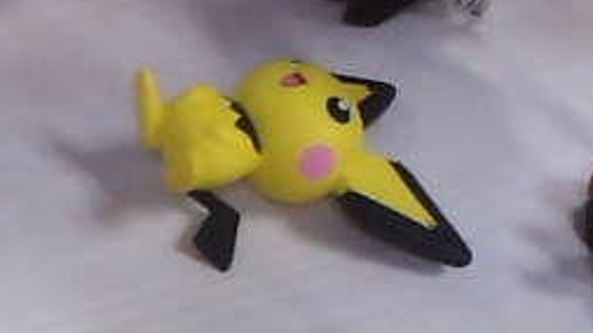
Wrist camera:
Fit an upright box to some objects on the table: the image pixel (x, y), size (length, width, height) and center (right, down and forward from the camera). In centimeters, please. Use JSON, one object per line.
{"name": "yellow pichu figurine", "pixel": [291, 130], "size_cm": [6.4, 5.2, 2.5], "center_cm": [-0.1, 0.1, 23.9]}

